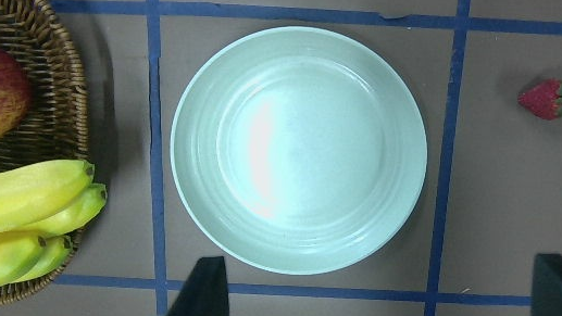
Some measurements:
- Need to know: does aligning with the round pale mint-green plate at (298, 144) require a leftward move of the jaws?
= yes
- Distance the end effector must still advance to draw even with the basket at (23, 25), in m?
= 0.240
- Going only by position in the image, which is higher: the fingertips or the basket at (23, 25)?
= the basket at (23, 25)
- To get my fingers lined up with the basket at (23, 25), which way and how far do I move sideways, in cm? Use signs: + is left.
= +25.8
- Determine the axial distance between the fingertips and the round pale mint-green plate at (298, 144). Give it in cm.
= 25.1
